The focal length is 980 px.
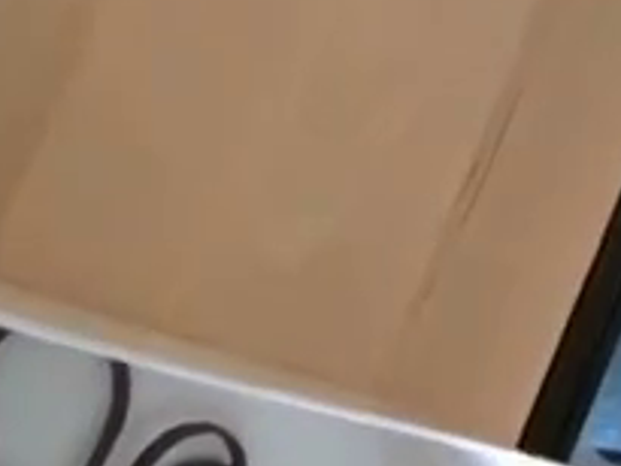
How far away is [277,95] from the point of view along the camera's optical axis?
0.203 metres

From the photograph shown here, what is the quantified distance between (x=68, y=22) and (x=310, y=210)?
0.058 meters

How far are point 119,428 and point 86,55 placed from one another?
68 millimetres

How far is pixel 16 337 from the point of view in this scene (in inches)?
7.20

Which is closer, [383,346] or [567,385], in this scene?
[383,346]

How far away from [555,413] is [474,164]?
0.252 ft

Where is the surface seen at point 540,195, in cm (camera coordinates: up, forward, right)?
(1.0, 24.3, 5.8)

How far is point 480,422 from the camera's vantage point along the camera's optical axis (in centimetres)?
24.6

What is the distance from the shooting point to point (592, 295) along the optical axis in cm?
25.8

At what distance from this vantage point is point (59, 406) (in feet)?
0.618

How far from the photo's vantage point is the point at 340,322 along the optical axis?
219mm

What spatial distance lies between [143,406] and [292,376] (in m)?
0.034

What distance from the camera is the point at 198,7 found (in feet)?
0.631

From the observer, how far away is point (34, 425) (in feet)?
0.612

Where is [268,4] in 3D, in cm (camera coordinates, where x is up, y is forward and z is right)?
(4.3, 19.9, -0.7)

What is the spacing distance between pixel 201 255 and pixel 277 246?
1.6 centimetres

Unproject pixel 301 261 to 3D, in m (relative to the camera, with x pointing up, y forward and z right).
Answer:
(-0.006, 0.212, -0.001)

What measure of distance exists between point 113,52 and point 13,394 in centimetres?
6.3

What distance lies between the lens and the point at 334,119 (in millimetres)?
210

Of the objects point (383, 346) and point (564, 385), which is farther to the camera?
point (564, 385)
